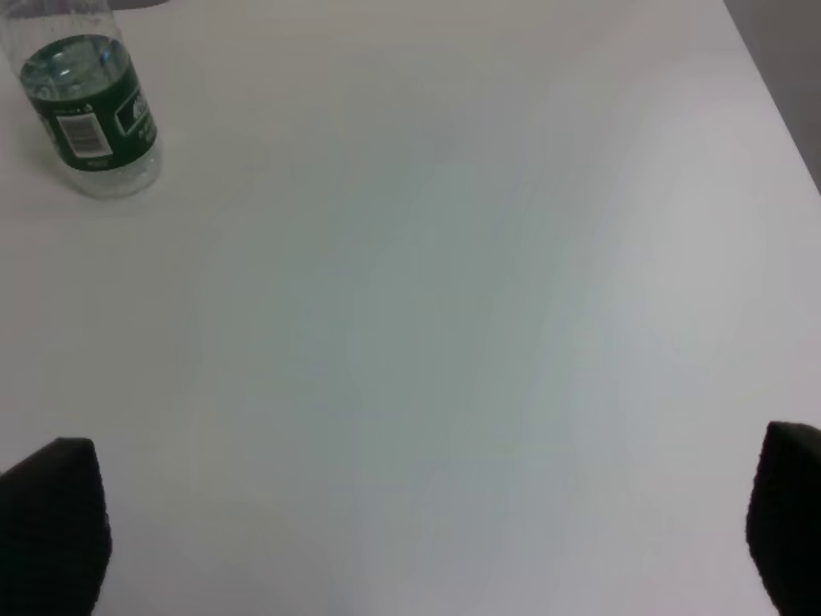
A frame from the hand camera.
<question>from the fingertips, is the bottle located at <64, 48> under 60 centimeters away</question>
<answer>yes</answer>
